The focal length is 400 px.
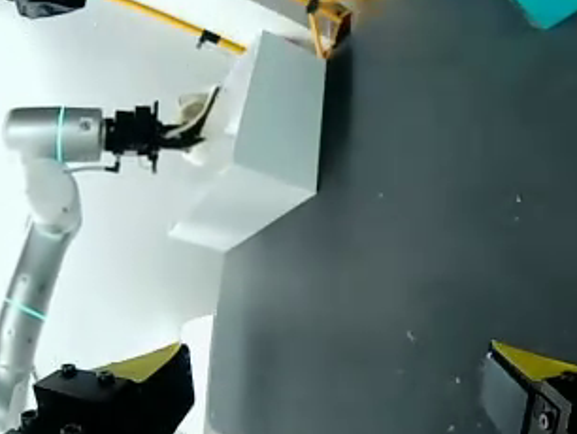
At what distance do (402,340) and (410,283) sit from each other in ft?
0.186

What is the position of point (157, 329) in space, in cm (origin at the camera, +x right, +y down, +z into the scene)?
(-56.7, 47.2, 159.1)

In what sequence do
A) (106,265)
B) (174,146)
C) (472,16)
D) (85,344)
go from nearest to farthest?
1. (472,16)
2. (174,146)
3. (85,344)
4. (106,265)

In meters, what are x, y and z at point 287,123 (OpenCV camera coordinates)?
(-0.003, -0.147, 0.617)

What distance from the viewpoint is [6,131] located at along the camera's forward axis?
537 mm

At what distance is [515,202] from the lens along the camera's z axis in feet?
0.951

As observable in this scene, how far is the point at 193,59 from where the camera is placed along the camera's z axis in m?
2.003

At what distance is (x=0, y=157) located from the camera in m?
1.402

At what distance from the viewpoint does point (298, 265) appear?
1.928ft

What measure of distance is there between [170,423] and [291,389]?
0.456m

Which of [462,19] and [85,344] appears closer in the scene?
[462,19]

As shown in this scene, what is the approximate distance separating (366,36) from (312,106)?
0.499 feet

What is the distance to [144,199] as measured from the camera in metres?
1.706

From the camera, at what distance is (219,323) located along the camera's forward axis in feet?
2.718

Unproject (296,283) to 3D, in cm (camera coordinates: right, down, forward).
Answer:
(1.1, 9.7, 57.5)

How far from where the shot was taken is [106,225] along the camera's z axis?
1.596m

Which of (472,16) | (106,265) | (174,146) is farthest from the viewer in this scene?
(106,265)

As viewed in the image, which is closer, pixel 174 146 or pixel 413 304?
pixel 413 304

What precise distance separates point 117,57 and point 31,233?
5.037ft

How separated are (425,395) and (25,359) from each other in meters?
0.639

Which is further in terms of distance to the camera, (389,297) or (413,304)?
(389,297)

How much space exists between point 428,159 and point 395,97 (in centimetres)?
13.0

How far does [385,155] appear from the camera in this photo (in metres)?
0.472
